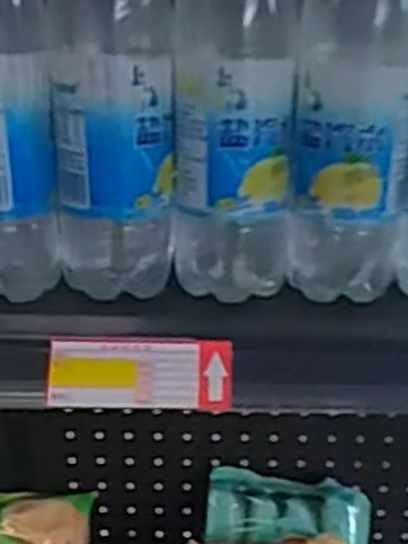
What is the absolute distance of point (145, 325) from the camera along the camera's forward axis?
47.5 centimetres

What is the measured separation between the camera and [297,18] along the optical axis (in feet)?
1.706

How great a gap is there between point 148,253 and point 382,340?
0.153m

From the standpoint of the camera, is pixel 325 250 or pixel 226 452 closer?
pixel 325 250

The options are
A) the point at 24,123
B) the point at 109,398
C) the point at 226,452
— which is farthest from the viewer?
the point at 226,452

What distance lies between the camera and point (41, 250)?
20.70 inches

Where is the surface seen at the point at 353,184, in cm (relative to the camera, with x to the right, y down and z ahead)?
(8.2, -4.7, 50.3)

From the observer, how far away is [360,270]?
21.66 inches

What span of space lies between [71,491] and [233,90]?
0.422m

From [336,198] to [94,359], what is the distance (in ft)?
0.529

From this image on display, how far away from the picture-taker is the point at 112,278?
53.9 cm

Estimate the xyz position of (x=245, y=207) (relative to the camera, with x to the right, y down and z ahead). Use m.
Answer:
(0.023, -0.035, 0.511)

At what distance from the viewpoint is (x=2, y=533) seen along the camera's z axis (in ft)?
2.431

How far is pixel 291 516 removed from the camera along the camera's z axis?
28.49 inches

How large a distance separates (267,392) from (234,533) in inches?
11.65

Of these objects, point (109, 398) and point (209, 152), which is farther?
point (209, 152)

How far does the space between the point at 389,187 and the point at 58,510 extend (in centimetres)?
40.9

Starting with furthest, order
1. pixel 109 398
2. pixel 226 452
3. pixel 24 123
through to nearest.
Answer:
pixel 226 452 → pixel 24 123 → pixel 109 398

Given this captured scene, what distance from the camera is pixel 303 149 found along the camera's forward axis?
1.677 ft

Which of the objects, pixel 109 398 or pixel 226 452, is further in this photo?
pixel 226 452

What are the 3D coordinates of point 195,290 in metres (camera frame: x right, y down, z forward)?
(-0.005, 0.012, 0.547)

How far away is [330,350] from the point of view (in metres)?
0.478

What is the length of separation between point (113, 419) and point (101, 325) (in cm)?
29.4
